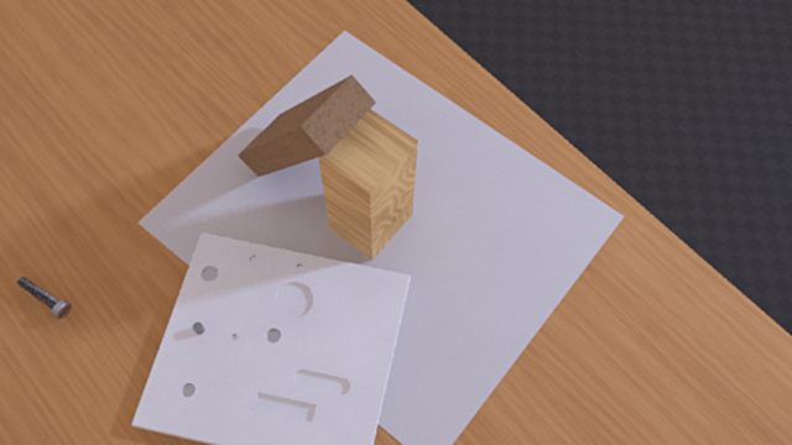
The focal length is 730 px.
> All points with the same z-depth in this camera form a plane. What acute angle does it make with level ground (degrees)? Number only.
25
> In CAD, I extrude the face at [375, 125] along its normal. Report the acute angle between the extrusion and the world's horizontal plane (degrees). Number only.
90
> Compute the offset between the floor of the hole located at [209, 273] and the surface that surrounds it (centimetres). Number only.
0.6
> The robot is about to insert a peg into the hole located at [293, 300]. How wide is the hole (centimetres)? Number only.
3.0
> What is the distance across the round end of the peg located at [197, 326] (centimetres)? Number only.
0.7
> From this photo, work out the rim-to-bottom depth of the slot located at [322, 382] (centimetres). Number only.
0.3
